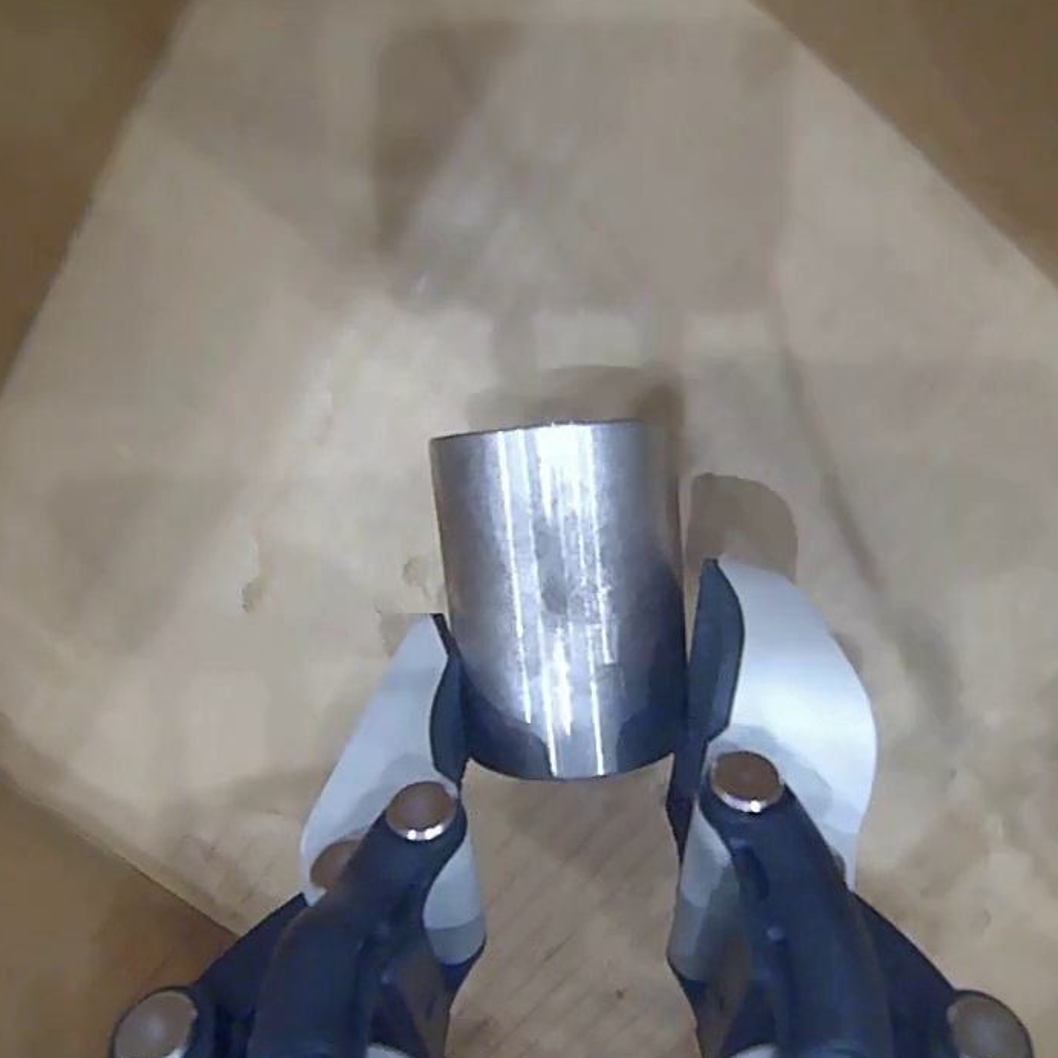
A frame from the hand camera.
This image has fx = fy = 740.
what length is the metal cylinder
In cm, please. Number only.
4.9

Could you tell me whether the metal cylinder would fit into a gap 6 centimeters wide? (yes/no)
yes

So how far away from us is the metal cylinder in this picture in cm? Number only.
10.0

